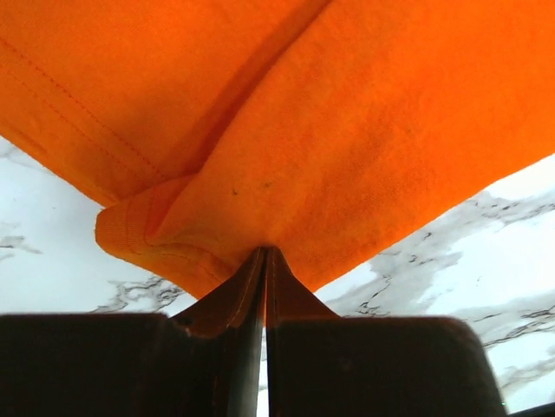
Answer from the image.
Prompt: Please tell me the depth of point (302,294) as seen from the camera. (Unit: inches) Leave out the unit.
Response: 3.7

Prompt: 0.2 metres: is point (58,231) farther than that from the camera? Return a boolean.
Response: false

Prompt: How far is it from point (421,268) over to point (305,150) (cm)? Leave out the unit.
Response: 8.7

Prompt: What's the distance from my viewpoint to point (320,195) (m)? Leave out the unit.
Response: 0.128

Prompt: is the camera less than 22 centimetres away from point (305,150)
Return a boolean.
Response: true

